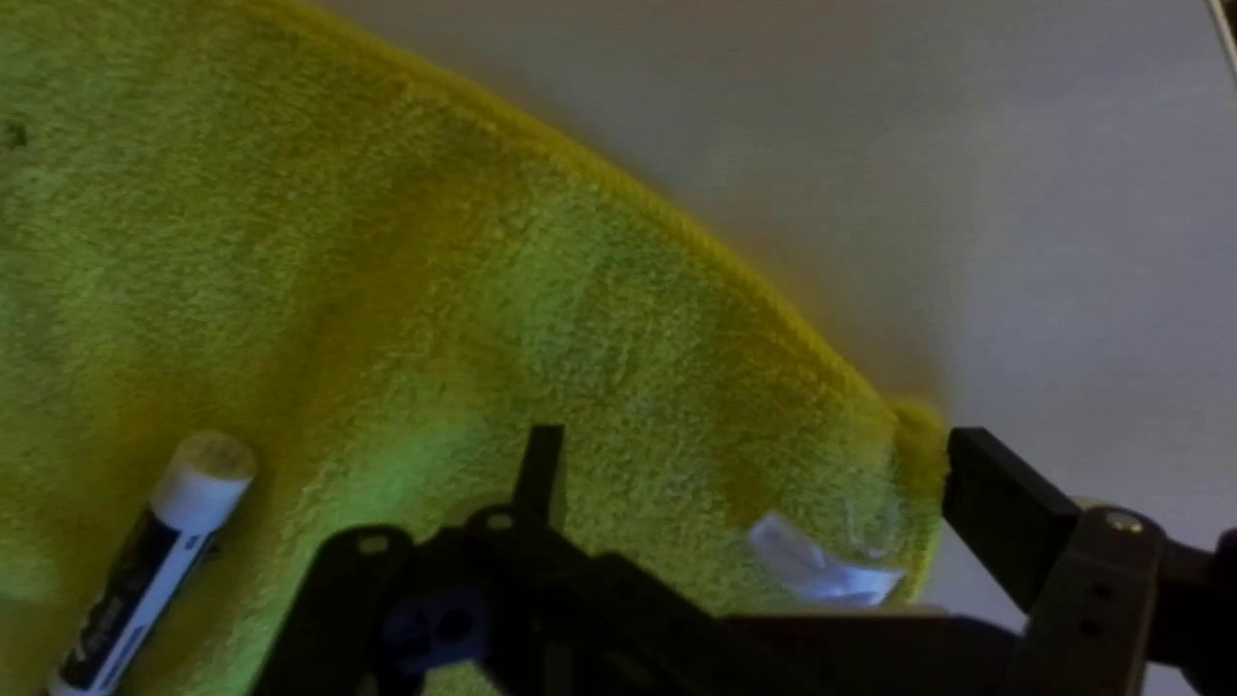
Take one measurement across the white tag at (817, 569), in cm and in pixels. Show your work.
Real size ≈ 3.4 cm
Opposite edges: (748, 538), (883, 599)
Apparent size = √((883 − 748)² + (599 − 538)²) = 148 px
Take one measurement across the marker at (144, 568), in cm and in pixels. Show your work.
Real size ≈ 1.5 cm
Opposite edges: (119, 554), (176, 586)
Apparent size = √((176 − 119)² + (586 − 554)²) = 65 px
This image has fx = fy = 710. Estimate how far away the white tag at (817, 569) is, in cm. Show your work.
Distance from the camera = focal length × real size ÷ apparent size = 710 × 3.4 ÷ 148 = 16.3 cm
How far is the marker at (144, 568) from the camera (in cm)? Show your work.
Distance from the camera = focal length × real size ÷ apparent size = 710 × 1.5 ÷ 65 = 16.4 cm
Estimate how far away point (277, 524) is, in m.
0.176
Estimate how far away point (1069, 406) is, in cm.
16.2
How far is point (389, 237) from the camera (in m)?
0.161
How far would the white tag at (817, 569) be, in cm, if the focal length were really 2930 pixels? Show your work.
Distance from the camera = focal length × real size ÷ apparent size = 2930 × 3.4 ÷ 148 = 67.3 cm
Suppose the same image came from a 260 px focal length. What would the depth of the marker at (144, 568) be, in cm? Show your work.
Distance from the camera = focal length × real size ÷ apparent size = 260 × 1.5 ÷ 65 = 6.0 cm
